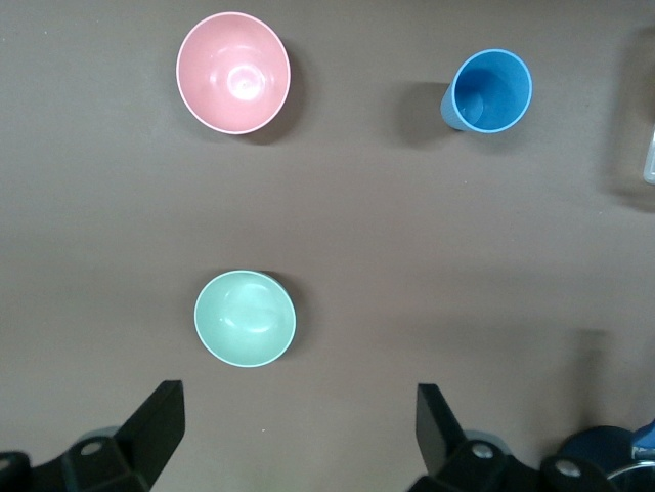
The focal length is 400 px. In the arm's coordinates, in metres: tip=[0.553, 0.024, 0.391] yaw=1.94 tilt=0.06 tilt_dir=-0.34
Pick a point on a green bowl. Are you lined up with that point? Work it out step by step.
Green bowl: pixel (244, 310)
Spot straight below the gripper: (331, 244)
Gap right in the picture ≈ -0.126 m
Gap up in the picture ≈ -0.094 m
Picture right, in the arm's axes = (cos(yaw), sin(yaw)) = (cos(1.94), sin(1.94)) = (-0.361, 0.933)
Picture up, in the arm's axes = (-sin(yaw), cos(yaw)) = (-0.933, -0.361)
Move = gap right × picture right + gap up × picture up = -0.126 × (-0.361, 0.933) + (-0.094) × (-0.933, -0.361) = (0.133, -0.084) m
Target = tip + move = (0.553, 0.024) + (0.133, -0.084) = (0.686, -0.060) m
Distance to move = √(0.133² + (-0.084)²) = 0.157 m
Lined up (within 0.02 m)? 0.157 ≥ 0.02, so no
